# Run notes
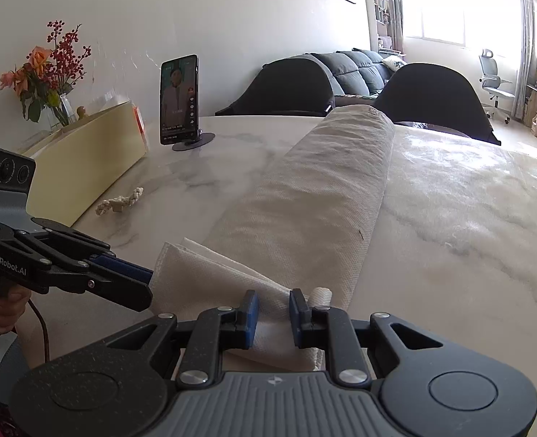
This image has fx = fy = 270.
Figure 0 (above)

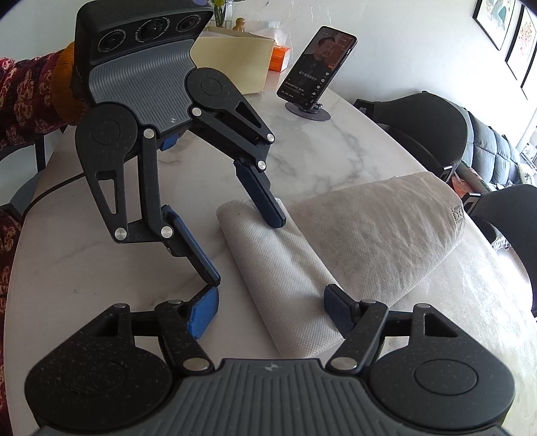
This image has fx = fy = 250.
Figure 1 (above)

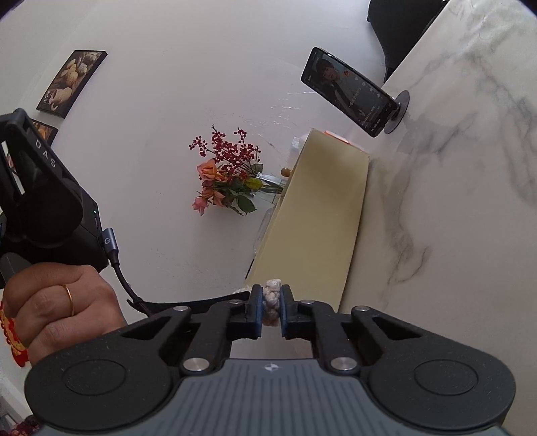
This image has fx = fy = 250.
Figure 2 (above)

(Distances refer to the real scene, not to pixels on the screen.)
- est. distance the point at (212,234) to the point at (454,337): 77.8 centimeters
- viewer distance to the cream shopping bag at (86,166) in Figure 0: 34.0 centimeters
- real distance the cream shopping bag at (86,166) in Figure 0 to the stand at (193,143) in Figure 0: 21.3 centimeters
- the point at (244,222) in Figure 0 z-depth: 22.5 centimeters
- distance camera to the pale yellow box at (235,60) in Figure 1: 34.4 centimeters
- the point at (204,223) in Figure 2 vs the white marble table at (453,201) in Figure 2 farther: the point at (204,223) in Figure 2
